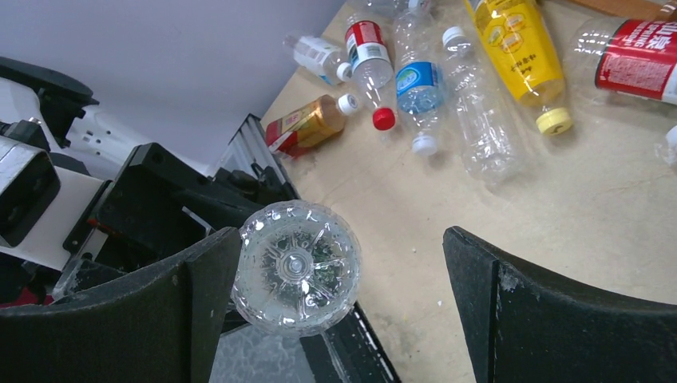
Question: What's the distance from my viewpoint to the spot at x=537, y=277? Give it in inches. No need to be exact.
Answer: ~3 inches.

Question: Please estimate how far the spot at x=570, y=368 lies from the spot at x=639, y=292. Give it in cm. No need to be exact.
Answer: ~31 centimetres.

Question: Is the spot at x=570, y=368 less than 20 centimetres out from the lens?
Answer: Yes.

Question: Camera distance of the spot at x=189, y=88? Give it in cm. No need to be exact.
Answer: ~72 centimetres.

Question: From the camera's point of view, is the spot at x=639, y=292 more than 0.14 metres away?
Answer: Yes.

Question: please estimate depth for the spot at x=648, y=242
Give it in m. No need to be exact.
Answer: ~0.30 metres.

